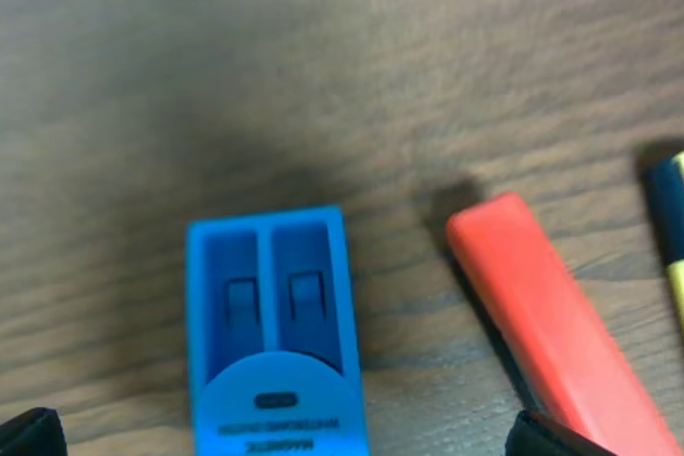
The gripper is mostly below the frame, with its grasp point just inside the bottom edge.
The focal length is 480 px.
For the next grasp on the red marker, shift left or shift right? right
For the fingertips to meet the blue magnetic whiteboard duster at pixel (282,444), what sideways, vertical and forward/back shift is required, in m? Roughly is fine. right 0.00 meters, down 0.03 meters and forward 0.03 meters
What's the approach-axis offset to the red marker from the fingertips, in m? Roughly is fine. approximately 0.03 meters
